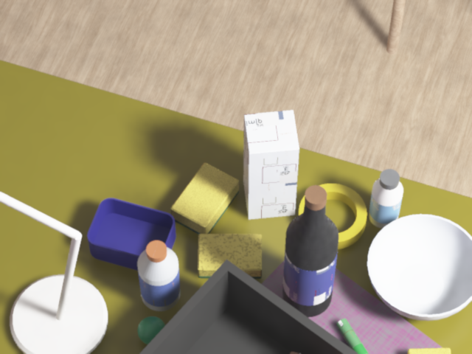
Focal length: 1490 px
what is distance of the sponge located at 205,199 to the camera
Answer in feet.
7.6 feet
depth from camera for the ball located at 150,328
Answer in feet.
7.2 feet
Along the viewing direction, how far away is the spot at 122,261? Answer in feet.
7.5 feet
Q: distance between the sponge located at 205,199 and the spot at 312,167? Answer in feet.
0.6 feet
How far from the camera would you say the spot at 37,128 is? Answer in feet.
8.0 feet
